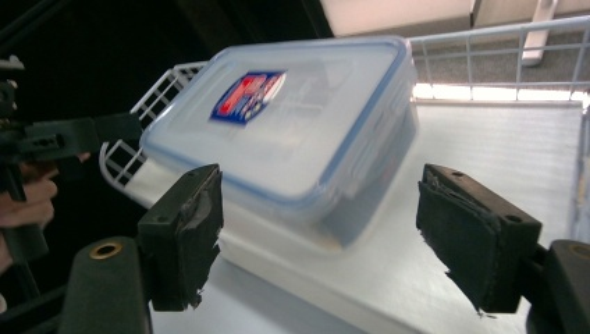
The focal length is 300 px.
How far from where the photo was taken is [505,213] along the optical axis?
2.78 inches

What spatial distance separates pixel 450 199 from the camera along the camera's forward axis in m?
0.09

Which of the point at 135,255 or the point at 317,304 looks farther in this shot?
the point at 317,304

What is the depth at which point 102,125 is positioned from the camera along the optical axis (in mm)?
269

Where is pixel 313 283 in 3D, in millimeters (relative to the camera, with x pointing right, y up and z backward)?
(24, -146, -379)

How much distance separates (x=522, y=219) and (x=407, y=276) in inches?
11.73

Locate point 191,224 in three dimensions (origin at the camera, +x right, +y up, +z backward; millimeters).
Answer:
(-26, -15, -77)

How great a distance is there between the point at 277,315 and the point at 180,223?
1.199ft

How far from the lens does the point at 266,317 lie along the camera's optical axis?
1.299ft

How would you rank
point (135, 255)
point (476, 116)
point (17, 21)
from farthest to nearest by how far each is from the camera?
point (17, 21) → point (476, 116) → point (135, 255)

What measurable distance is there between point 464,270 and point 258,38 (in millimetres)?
1345

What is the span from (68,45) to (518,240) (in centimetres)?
128.2

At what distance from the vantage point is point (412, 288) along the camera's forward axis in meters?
0.33

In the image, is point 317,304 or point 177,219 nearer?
point 177,219

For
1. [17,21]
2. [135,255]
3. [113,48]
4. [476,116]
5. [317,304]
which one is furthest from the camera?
[113,48]

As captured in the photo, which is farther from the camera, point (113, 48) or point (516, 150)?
point (113, 48)

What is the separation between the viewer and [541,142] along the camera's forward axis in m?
0.37

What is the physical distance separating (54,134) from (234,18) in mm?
1177

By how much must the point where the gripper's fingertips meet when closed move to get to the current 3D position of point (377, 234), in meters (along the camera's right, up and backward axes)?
(0.096, -0.079, -0.267)

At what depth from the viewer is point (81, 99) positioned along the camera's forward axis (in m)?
1.04

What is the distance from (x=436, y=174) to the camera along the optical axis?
0.09 metres

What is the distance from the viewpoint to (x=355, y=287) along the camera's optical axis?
0.35m

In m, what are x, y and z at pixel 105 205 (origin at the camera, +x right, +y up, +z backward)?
(-0.652, -0.133, -1.035)

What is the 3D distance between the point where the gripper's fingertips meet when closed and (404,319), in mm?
272

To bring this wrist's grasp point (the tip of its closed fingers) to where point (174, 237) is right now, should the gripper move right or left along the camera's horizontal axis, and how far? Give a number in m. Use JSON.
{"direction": "left", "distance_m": 0.037}

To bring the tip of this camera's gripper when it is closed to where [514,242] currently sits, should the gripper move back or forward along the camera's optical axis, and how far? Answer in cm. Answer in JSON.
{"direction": "back", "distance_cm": 4.4}

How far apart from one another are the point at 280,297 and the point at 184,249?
366 millimetres
